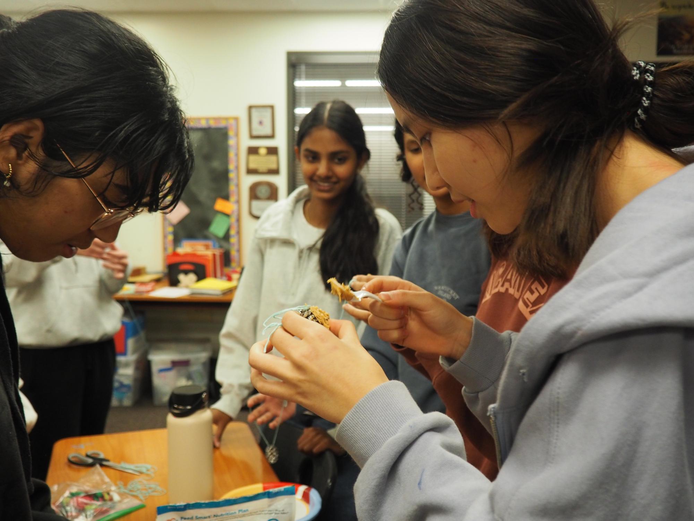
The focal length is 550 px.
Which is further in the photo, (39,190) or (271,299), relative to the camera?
(271,299)

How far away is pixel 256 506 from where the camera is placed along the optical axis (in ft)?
3.77

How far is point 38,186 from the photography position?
970 millimetres

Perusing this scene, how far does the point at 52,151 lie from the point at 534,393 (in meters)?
0.86

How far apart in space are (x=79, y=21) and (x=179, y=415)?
0.90 meters

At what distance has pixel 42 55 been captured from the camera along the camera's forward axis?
36.3 inches

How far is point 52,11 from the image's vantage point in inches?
38.6

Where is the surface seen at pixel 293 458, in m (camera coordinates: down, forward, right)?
(0.61, 1.71, -0.17)

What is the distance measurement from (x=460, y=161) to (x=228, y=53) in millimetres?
4390

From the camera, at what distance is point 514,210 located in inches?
35.2

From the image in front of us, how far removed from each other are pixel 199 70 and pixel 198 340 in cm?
236

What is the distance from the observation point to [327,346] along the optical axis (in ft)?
2.90

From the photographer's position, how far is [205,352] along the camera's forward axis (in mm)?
4609

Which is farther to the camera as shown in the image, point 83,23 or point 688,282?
point 83,23

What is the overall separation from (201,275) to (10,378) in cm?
363

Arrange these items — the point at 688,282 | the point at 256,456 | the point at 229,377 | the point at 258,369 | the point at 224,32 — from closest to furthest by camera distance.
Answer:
the point at 688,282 → the point at 258,369 → the point at 256,456 → the point at 229,377 → the point at 224,32

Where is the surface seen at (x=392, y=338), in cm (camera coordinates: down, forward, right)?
(17, 124, 10)

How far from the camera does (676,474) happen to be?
1.92 ft

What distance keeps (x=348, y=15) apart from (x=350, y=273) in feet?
11.1

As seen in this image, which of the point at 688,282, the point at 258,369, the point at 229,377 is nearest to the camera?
the point at 688,282

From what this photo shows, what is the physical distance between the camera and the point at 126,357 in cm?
442

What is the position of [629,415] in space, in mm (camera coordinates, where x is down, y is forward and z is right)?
(163, 582, 299)

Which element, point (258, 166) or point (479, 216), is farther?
point (258, 166)
